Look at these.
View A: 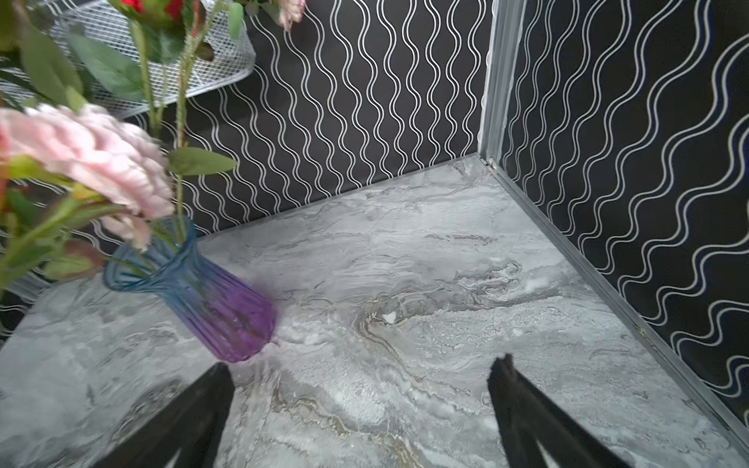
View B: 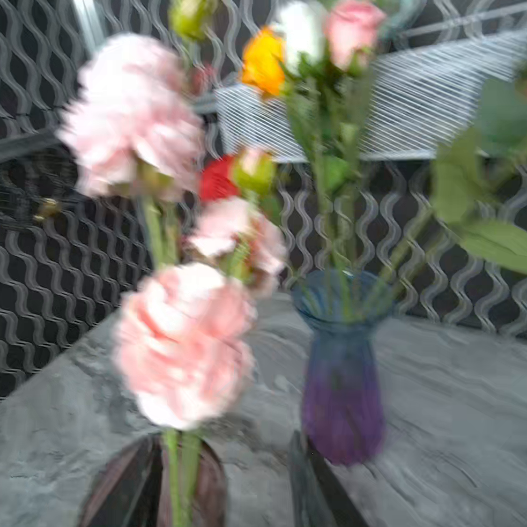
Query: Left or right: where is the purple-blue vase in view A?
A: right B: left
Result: B
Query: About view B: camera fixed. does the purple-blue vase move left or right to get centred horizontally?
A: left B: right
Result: A
